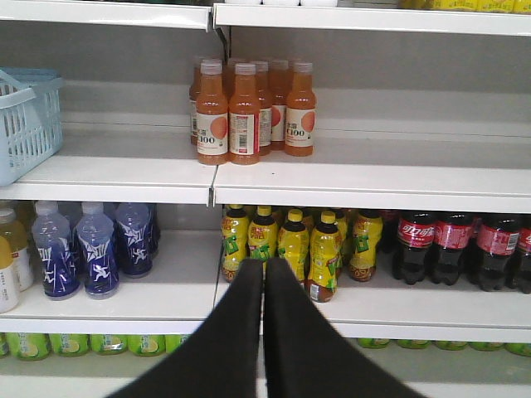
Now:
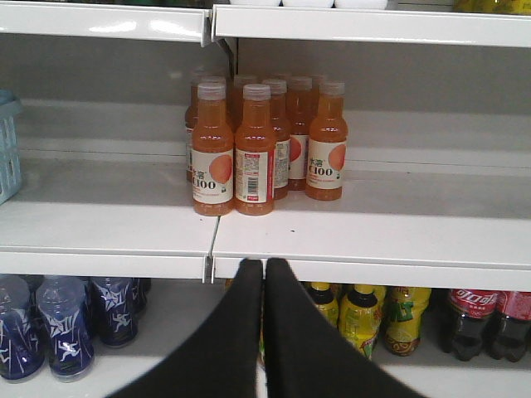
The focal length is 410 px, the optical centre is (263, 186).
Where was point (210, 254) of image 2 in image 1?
[212, 187]
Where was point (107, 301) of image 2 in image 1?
[129, 238]
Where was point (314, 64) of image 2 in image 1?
[291, 51]
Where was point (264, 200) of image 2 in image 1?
[251, 152]
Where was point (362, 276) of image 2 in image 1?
[322, 201]
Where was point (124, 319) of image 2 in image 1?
[142, 254]
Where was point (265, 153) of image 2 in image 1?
[252, 115]
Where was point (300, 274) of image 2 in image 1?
[278, 200]
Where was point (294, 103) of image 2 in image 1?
[275, 80]
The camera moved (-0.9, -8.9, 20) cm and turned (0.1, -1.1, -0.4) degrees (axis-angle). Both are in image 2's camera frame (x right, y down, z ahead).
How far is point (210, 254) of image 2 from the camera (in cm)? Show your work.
Same point in image 1: (212, 187)
Lens distortion: small
Without the rotation = (212, 187) rotated by (-0.1, 1.1, 0.4) degrees = (220, 187)
Disparity in y = 187 − 254 = -67 px
Pixels from centre = 187 − 186 = 1 px
Depth = (focal length × move down − pixels from centre × move ahead) / disparity = (410 × (-8.9) − 1 × 20) / (-67) = (-3649 − 20) / (-67) = -3669 / (-67) = 54.8 cm
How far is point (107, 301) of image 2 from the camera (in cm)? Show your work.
Same point in image 1: (129, 238)
Lens distortion: small
Without the rotation = (129, 238) rotated by (-0.1, 1.1, 0.4) degrees = (137, 238)
Disparity in y = 238 − 301 = -63 px
Pixels from centre = 238 − 186 = 52 px
Depth = (focal length × move down − pixels from centre × move ahead) / disparity = (410 × (-8.9) − 52 × 20) / (-63) = (-3649 − 1040) / (-63) = -4689 / (-63) = 74.4 cm
